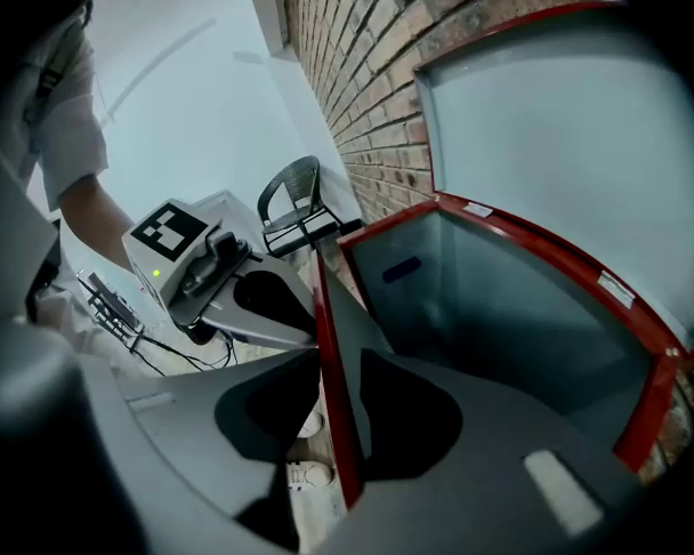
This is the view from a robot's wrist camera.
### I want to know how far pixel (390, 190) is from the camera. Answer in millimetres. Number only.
541

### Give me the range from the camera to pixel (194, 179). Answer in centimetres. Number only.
94.3

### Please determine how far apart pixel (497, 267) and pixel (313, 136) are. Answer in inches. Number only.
49.3

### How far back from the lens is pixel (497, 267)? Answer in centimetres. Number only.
19.2

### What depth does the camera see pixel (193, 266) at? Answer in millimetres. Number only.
119

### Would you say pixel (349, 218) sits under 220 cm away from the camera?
Yes

